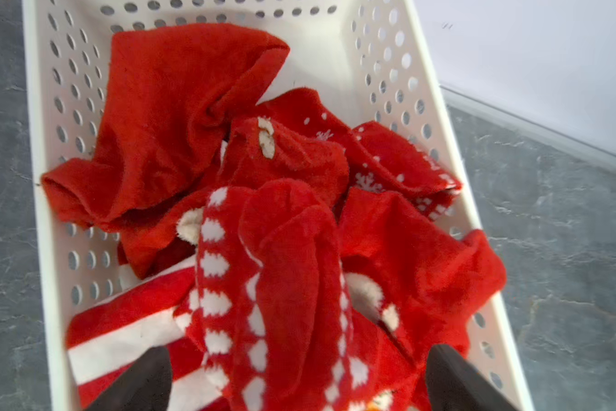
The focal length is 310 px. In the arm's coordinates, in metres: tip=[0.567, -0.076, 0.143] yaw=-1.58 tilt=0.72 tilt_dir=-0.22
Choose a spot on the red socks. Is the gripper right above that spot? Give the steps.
Red socks: at (181, 118)
Spot straight below the gripper: (258, 310)
Offset right in the image: about -0.051 m
Offset up in the image: about 0.105 m
Image right, in the arm's axes = (cos(yaw), sin(yaw)) = (cos(-1.58), sin(-1.58)) = (-0.009, -1.000)
Image up, in the arm's axes = (-sin(yaw), cos(yaw)) = (1.000, -0.009)
Move = offset right * image right + offset up * image up = -0.051 * (-0.009, -1.000) + 0.105 * (1.000, -0.009) = (0.105, 0.050) m
Target = tip + move = (0.567, -0.076) + (0.105, 0.050) = (0.672, -0.026) m
Distance to move = sqrt(0.105^2 + 0.050^2) = 0.116 m
Lined up (within 0.02 m)? 0.116 >= 0.02, so no
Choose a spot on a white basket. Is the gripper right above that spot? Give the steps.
White basket: at (38, 61)
Spot straight below the gripper: (258, 310)
Offset right in the image: about -0.114 m
Offset up in the image: about 0.117 m
Image right, in the arm's axes = (cos(yaw), sin(yaw)) = (cos(-1.58), sin(-1.58)) = (-0.009, -1.000)
Image up, in the arm's axes = (-sin(yaw), cos(yaw)) = (1.000, -0.009)
Move = offset right * image right + offset up * image up = -0.114 * (-0.009, -1.000) + 0.117 * (1.000, -0.009) = (0.118, 0.113) m
Target = tip + move = (0.567, -0.076) + (0.118, 0.113) = (0.685, 0.037) m
Distance to move = sqrt(0.118^2 + 0.113^2) = 0.163 m
Lined up (within 0.02 m)? 0.163 >= 0.02, so no
